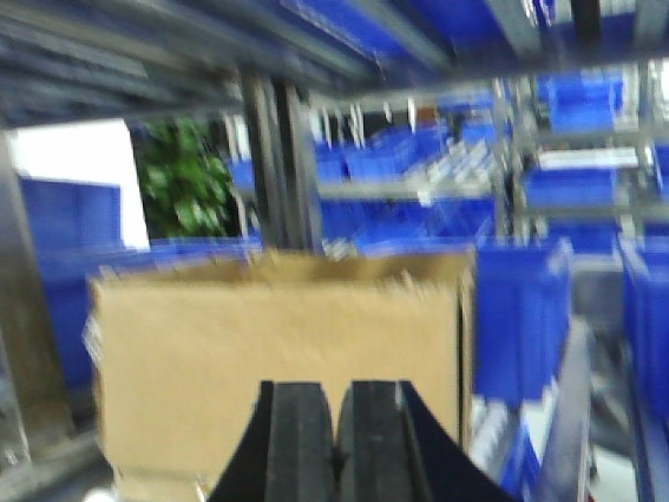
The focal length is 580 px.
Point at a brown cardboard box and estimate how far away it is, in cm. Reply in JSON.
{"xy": [195, 336], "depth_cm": 48.1}
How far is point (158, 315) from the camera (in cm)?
48.4
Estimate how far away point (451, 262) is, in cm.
68.1
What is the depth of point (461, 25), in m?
0.85
